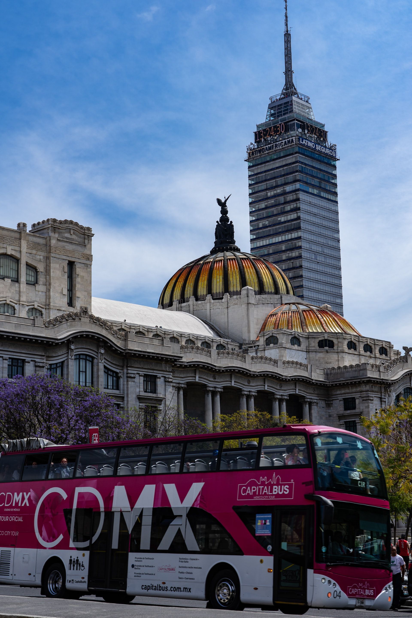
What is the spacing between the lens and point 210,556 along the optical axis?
2103cm

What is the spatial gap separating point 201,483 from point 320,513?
3571mm

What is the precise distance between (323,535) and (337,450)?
6.87 ft

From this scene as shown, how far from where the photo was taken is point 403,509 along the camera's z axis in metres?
46.8

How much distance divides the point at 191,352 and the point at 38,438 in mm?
50996

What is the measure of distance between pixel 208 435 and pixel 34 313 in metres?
47.8

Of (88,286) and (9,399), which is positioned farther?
(88,286)

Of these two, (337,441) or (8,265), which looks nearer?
(337,441)

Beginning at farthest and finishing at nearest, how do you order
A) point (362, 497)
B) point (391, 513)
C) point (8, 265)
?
point (8, 265) > point (391, 513) > point (362, 497)

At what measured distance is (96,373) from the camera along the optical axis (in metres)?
64.9

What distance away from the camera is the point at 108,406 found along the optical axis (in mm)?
56375

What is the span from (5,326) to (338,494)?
141 feet

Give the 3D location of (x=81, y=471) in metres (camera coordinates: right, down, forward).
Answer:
(-3.52, 4.61, 24.23)

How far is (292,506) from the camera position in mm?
19625

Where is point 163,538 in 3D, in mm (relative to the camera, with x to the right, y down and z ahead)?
(-1093, 5915, 22094)

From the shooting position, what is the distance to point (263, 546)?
789 inches

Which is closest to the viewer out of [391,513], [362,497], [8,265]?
[362,497]

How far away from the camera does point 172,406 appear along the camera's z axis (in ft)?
232

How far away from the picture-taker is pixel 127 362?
67.9 meters

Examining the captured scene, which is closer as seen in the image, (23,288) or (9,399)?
(9,399)

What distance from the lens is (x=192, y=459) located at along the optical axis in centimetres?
2197

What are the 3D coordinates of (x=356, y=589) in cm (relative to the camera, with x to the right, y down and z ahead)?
(342, 635, 1939)

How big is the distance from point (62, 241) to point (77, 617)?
5565 cm
